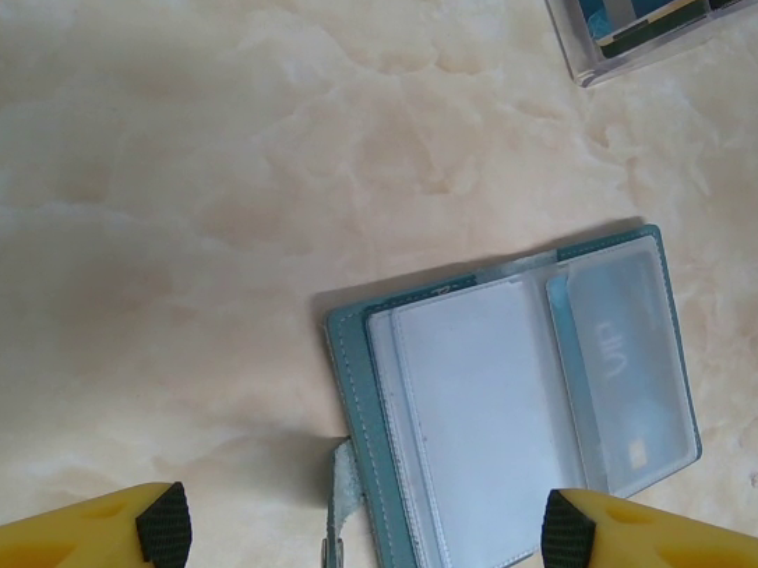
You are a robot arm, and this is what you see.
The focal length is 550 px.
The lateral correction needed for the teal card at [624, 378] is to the right.
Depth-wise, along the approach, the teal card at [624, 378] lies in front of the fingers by 10.9 centimetres.
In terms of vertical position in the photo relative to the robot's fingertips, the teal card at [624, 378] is further up.
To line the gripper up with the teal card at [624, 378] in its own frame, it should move 9.9 centimetres right and 4.3 centimetres down.
